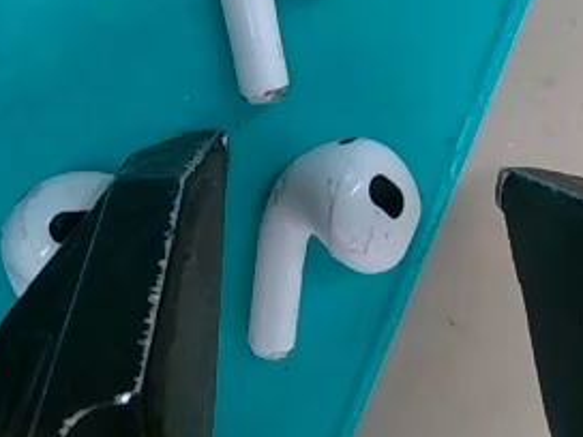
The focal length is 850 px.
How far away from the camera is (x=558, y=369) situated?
0.09 metres

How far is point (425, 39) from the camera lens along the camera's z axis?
0.10 m

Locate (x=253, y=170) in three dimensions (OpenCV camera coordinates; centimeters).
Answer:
(-0.5, -0.6, 10.6)

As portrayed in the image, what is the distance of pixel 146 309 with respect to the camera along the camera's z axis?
0.07m

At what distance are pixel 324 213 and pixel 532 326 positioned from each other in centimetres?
2.8

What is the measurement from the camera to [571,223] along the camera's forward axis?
88mm

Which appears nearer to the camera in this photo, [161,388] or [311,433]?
[161,388]

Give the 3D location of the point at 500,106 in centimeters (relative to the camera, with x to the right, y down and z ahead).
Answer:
(2.8, -1.5, 11.0)

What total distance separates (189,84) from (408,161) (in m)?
0.03

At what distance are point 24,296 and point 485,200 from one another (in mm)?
65

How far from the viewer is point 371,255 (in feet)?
0.33

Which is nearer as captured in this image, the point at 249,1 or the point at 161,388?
the point at 161,388

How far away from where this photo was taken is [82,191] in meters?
0.10

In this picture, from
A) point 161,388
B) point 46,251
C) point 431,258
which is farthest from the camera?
point 431,258

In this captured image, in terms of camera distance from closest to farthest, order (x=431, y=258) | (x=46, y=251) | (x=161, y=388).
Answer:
(x=161, y=388), (x=46, y=251), (x=431, y=258)

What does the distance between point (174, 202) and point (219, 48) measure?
0.083 ft

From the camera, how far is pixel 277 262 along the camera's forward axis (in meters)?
0.10

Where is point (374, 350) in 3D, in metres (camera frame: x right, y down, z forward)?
(0.011, 0.017, 0.116)

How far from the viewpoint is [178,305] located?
7.0cm

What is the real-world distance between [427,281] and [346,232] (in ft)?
0.07

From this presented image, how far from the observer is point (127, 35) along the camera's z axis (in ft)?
0.32
